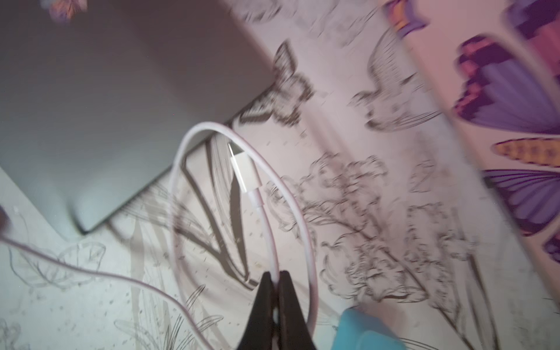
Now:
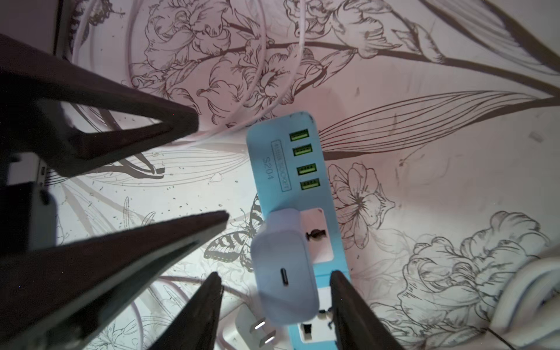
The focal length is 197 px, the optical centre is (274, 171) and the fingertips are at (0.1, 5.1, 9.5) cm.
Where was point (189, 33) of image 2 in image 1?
[342, 195]
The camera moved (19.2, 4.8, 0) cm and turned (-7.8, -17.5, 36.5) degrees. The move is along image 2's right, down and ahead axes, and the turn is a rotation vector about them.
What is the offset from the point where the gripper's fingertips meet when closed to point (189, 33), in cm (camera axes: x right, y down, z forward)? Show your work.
Match in image 1: (342, 195)
Lens distortion: small
Without the rotation = (342, 195) rotated by (7.8, 17.5, -36.5) degrees = (409, 97)
Parallax in x = 409 - 189 = 220 px
Pixels from centre = 409 - 274 = 135 px
Depth = (focal length * move right - pixels from centre * move ahead) / parallax = (197 * 19.2 - 135 * 0) / 220 = (3782.4 - 0) / 220 = 3782.4 / 220 = 17.2 cm
Right of the camera ≈ -7.4 cm
Down from the camera ≈ -11.2 cm
Offset = (right, down, depth) - fingertips = (-7.4, -11.2, 17.2) - (0.1, 5.1, 9.5) = (-7.5, -16.3, 7.7) cm
Between the fingers? no
